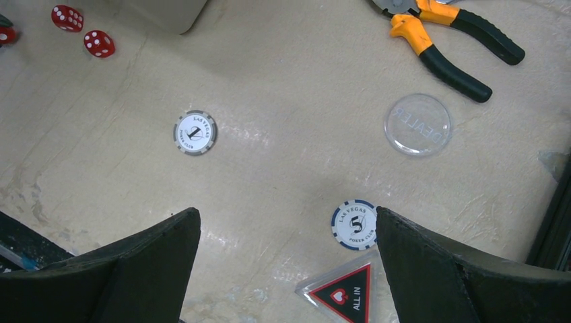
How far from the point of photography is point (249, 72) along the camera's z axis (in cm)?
25.5

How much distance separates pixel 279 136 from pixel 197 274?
0.138m

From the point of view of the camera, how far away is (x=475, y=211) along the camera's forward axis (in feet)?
0.729

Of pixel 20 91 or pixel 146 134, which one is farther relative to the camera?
pixel 20 91

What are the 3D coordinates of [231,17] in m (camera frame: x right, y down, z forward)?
(-0.053, -0.133, 0.261)

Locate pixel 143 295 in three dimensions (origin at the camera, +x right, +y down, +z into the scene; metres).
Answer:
(-0.046, 0.040, 0.090)

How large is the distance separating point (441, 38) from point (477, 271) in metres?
0.222

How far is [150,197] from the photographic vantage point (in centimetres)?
26.1

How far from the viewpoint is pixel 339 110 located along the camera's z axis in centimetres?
24.2

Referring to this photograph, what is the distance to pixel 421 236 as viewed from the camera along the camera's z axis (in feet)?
0.333

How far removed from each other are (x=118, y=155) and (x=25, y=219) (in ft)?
0.374

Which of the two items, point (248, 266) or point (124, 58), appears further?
point (124, 58)

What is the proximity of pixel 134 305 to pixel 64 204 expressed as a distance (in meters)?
0.251

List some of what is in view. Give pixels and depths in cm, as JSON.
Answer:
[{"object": "thin chip", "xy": [354, 225], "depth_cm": 23.2}, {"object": "triangle token", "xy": [343, 296], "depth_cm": 22.3}]

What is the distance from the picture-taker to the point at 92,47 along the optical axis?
0.261 meters

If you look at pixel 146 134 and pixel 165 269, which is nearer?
pixel 165 269

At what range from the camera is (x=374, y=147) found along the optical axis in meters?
0.236

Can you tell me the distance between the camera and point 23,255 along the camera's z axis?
0.277 metres
